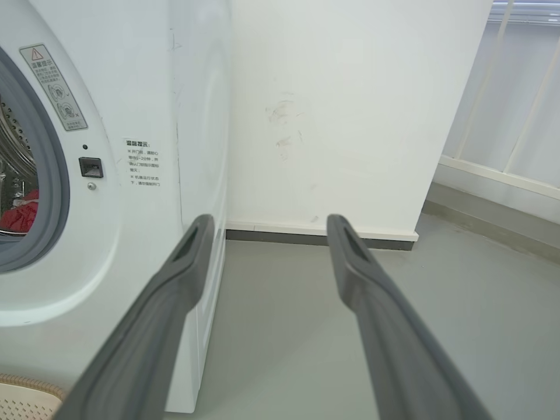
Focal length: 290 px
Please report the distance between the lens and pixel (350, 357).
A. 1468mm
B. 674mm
B
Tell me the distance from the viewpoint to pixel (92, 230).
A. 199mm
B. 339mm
B
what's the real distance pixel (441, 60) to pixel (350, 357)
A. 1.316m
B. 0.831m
B
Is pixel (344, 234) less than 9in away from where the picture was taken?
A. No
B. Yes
B
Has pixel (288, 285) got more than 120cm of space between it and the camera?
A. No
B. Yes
A
